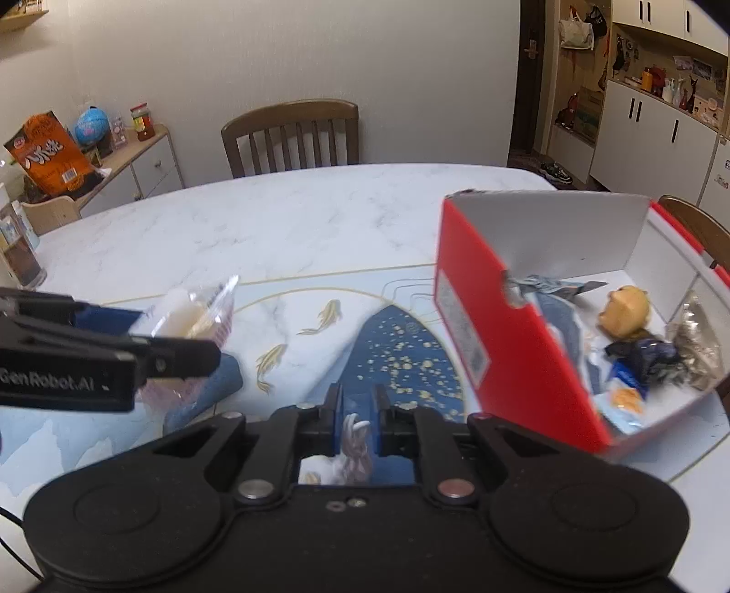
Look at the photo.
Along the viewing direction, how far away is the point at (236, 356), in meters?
0.28 m

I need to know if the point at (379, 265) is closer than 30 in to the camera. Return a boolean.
true

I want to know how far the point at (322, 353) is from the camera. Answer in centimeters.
28 cm

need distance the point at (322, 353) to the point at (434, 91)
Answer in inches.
43 in

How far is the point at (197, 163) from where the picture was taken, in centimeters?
107 cm

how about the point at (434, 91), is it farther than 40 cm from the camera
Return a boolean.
true

